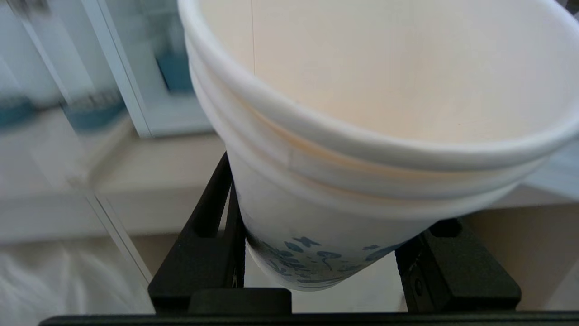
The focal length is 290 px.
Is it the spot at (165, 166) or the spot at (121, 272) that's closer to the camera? the spot at (165, 166)
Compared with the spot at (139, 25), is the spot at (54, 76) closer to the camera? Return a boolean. false
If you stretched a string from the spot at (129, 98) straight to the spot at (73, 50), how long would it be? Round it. 10 in
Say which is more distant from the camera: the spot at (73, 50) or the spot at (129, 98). the spot at (73, 50)
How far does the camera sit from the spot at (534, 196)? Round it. 18 in
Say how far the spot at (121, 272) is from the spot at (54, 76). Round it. 19 in
